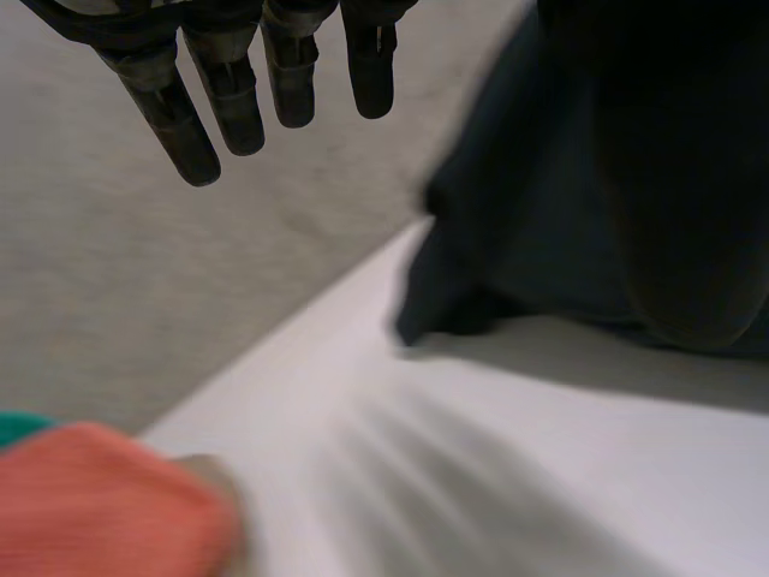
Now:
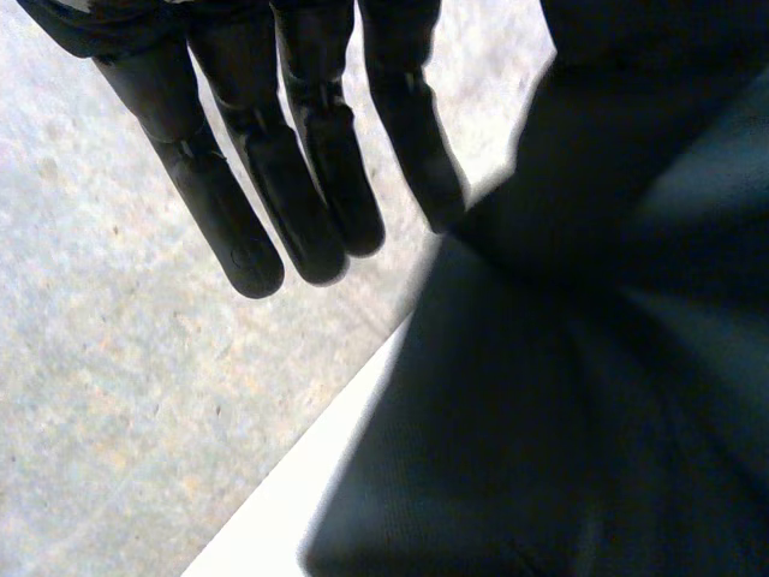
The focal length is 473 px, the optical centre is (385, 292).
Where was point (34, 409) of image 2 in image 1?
out of view
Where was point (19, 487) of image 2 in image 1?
out of view
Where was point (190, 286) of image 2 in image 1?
[155, 217]
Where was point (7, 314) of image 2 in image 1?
out of view
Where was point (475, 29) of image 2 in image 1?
[445, 42]
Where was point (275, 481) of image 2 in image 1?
[202, 396]
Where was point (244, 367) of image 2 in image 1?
[191, 295]
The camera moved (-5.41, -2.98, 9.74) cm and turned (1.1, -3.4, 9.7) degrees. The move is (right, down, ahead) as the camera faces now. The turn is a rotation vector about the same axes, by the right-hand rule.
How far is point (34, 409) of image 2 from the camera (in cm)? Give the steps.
Same point in image 1: out of view, so can't triangulate
Depth ≈ 47.9 cm
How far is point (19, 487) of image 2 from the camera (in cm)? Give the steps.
Same point in image 1: out of view, so can't triangulate
Depth ≈ 47.6 cm
